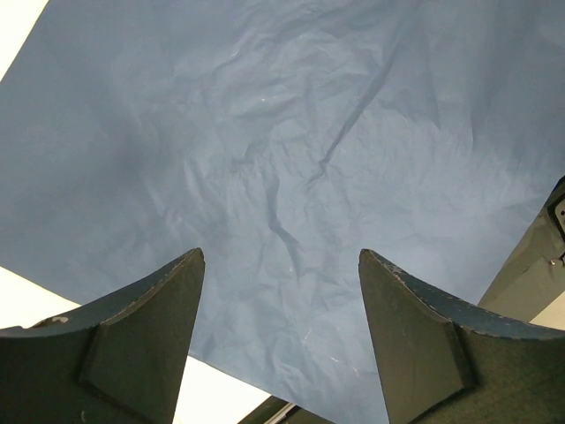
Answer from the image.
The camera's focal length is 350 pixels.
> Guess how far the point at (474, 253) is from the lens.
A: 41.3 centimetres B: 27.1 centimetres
A
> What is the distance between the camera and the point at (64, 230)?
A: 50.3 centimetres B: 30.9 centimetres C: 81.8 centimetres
B
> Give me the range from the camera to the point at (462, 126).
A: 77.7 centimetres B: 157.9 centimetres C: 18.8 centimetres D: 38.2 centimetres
D
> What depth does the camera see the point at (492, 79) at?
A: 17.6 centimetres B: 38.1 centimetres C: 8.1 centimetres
B
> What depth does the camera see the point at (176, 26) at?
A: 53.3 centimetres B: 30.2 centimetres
B
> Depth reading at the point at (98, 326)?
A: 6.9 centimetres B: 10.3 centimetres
A
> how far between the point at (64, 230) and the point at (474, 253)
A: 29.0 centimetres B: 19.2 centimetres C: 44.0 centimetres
C
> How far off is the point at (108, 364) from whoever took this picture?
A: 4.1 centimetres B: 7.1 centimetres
B
